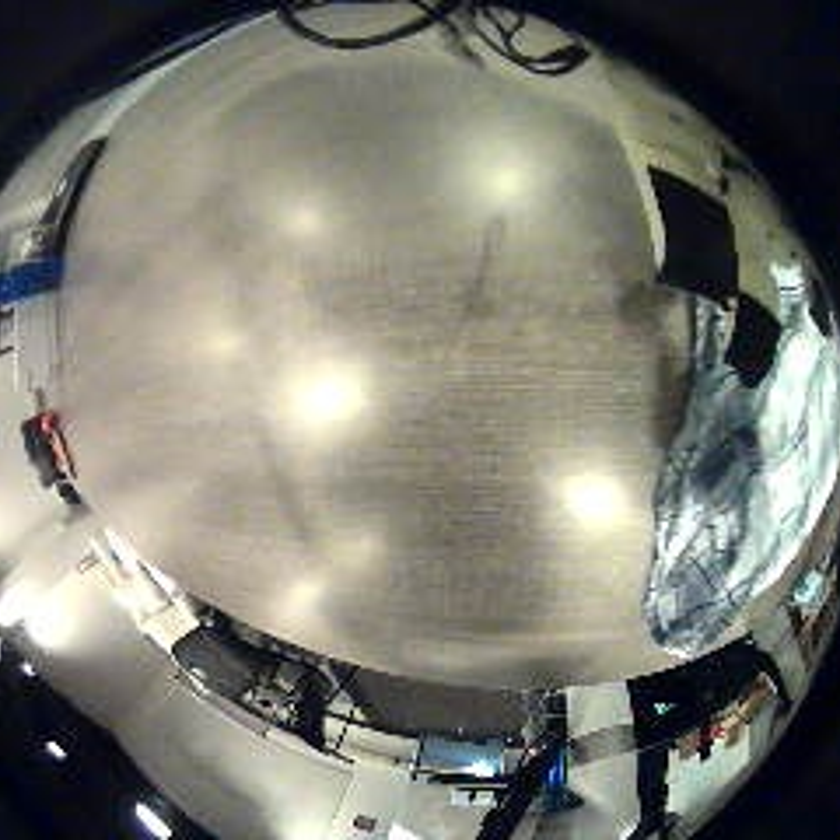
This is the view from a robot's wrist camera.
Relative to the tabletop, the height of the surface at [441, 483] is 0.0 cm.
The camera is 11.1 cm above the tabletop.
